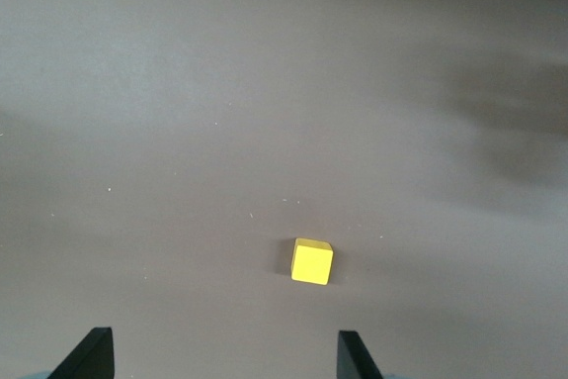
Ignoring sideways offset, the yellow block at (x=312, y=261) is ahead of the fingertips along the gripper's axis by 35 centimeters.
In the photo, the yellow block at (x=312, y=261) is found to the right of the gripper.
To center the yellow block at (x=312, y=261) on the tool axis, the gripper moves 9 centimeters right and 6 centimeters down.
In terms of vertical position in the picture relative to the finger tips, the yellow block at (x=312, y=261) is further up.
